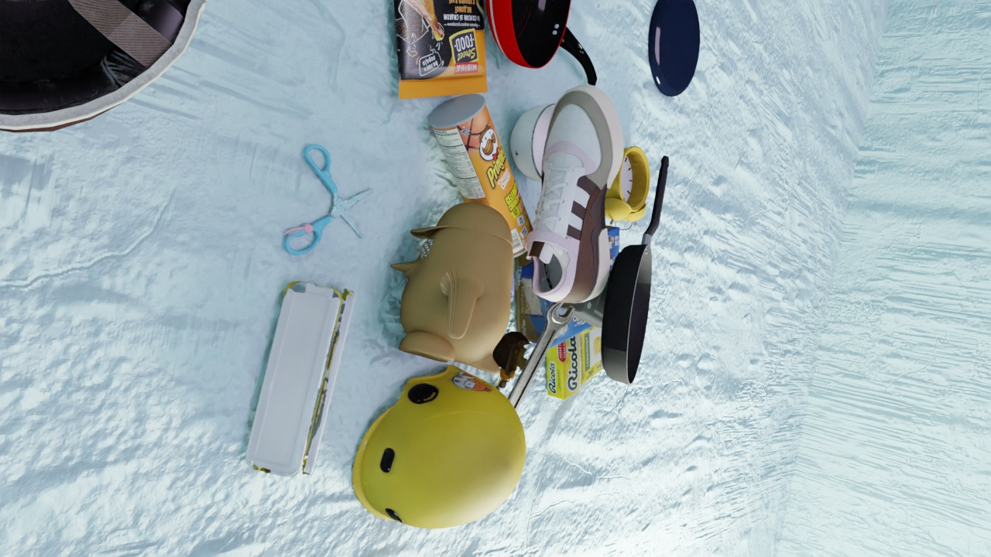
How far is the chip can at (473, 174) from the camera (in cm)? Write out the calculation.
Opposite edges: (450, 98), (517, 256)
Physical size across the line of sight ≈ 22.6 cm
Apparent size = sqrt((517 - 450)^2 + (256 - 98)^2) = 172 px
Focal length ≈ 710 px
Depth = focal length * physical size / apparent size = 710 * 22.6 / 172 = 93.3 cm
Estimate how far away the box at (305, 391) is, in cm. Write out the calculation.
Opposite edges: (324, 286), (276, 475)
Physical size across the line of sight ≈ 21.3 cm
Apparent size = sqrt((324 - 276)^2 + (475 - 286)^2) = 195 px
Depth = focal length * physical size / apparent size = 710 * 21.3 / 195 = 77.6 cm
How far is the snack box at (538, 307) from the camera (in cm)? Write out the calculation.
Opposite edges: (516, 329), (619, 229)
Physical size across the line of sight ≈ 23.2 cm
Apparent size = sqrt((619 - 516)^2 + (329 - 229)^2) = 144 px
Depth = focal length * physical size / apparent size = 710 * 23.2 / 144 = 114.4 cm
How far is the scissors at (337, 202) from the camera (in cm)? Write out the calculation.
Opposite edges: (319, 144), (293, 255)
Physical size across the line of sight ≈ 12.5 cm
Apparent size = sqrt((319 - 293)^2 + (255 - 144)^2) = 114 px
Depth = focal length * physical size / apparent size = 710 * 12.5 / 114 = 77.9 cm
